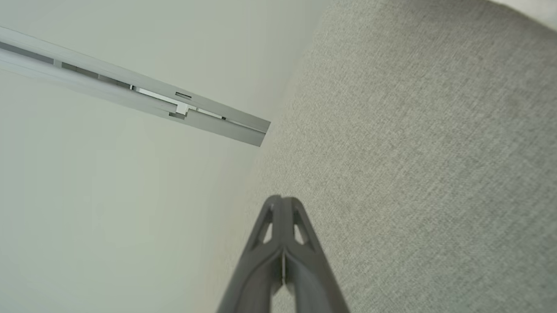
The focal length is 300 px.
measured depth of the spot at pixel (277, 261) ... 7 centimetres
the spot at pixel (478, 147) camera range ... 14 centimetres
d(the spot at pixel (514, 149), the spot at pixel (430, 305)) ... 8 centimetres
